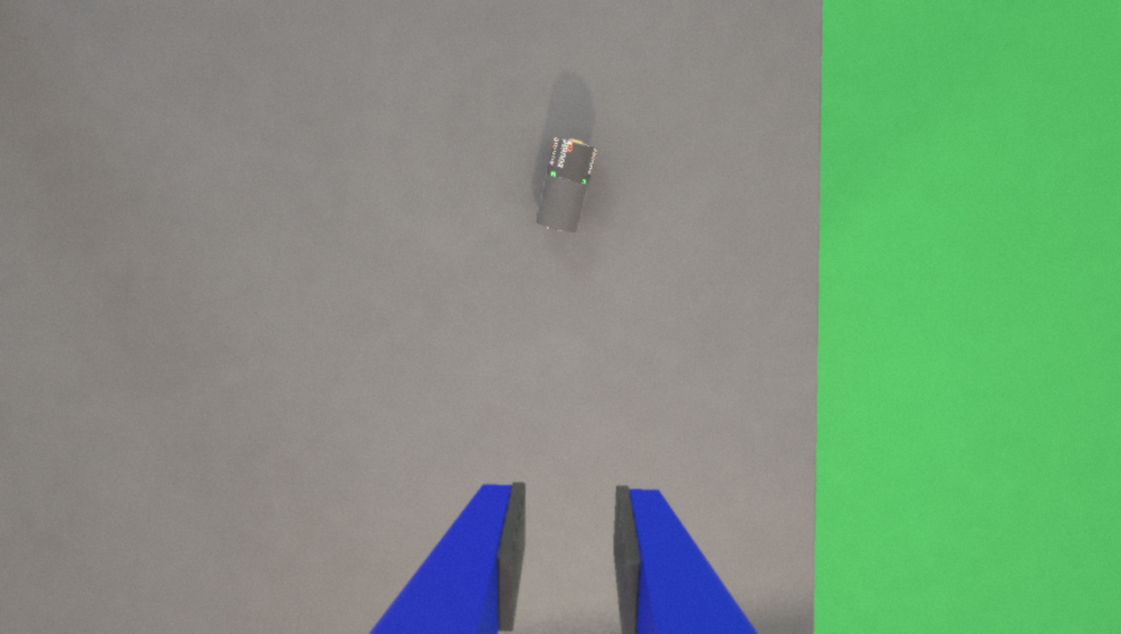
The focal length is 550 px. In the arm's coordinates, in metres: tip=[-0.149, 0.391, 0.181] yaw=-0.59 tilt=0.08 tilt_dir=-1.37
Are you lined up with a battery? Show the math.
Battery: at (566, 185)
Where the gripper would land: (553, 254)
Error right in the image ≈ 0.007 m
Error up in the image ≈ 0.045 m
Image right, in the arm's axes = (cos(yaw), sin(yaw)) = (cos(-0.59), sin(-0.59)) = (0.831, -0.556)
Image up, in the arm's axes = (-sin(yaw), cos(yaw)) = (0.556, 0.831)
Move = error right · image right + error up · image up = 0.007 · (0.831, -0.556) + 0.045 · (0.556, 0.831) = (0.031, 0.034) m
New position = tip + move = (-0.149, 0.391) + (0.031, 0.034) = (-0.118, 0.425) m
Distance to move = √(0.031² + 0.034²) = 0.046 m
Lined up (within 0.02 m)? 0.046 ≥ 0.02, so no
